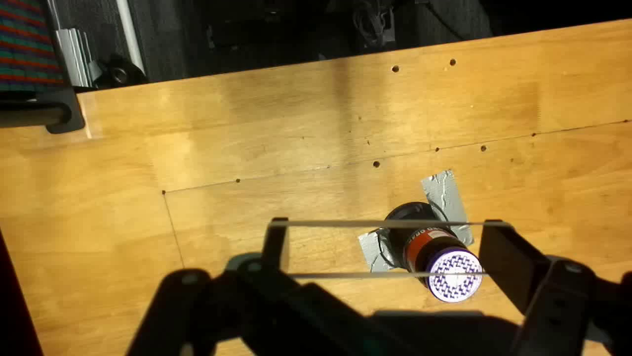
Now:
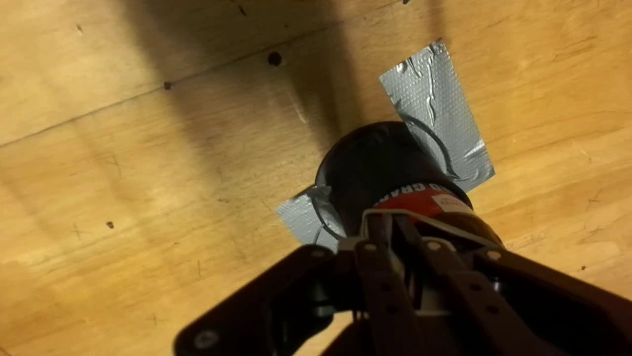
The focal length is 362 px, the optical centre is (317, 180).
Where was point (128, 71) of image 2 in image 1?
[314, 157]
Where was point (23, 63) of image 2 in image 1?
[276, 147]
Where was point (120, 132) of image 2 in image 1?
[300, 183]
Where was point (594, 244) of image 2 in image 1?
hidden
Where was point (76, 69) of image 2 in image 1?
[294, 153]
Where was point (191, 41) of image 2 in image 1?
[344, 150]
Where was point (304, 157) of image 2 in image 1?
[379, 212]
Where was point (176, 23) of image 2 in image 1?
[341, 143]
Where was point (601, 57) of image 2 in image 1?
[527, 191]
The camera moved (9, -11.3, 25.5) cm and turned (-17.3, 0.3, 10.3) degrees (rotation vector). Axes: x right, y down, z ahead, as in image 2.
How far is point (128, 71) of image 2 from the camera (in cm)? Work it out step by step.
Match in image 1: (314, 157)
Lens distortion: small
With the camera's turn undone = (314, 157) rotated by (17.3, -0.3, -10.3) degrees = (297, 43)
Parallax in x = 297 - 128 = 169 px
Pixels from centre = 297 - 317 = -20 px
Depth = (focal length · move right - pixels from centre · move ahead) / parallax = (362 · 9 - (-20) · 25.5) / 169 = (3258 - (-510)) / 169 = 3768 / 169 = 22.3 cm
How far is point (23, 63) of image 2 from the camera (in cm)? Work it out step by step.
Match in image 1: (276, 147)
Lens distortion: small
With the camera's turn undone = (276, 147) rotated by (17.3, -0.3, -10.3) degrees = (255, 40)
Parallax in x = 255 - 23 = 232 px
Pixels from centre = 255 - 317 = -62 px
Depth = (focal length · move right - pixels from centre · move ahead) / parallax = (362 · 9 - (-62) · 25.5) / 232 = (3258 - (-1581)) / 232 = 4839 / 232 = 20.9 cm
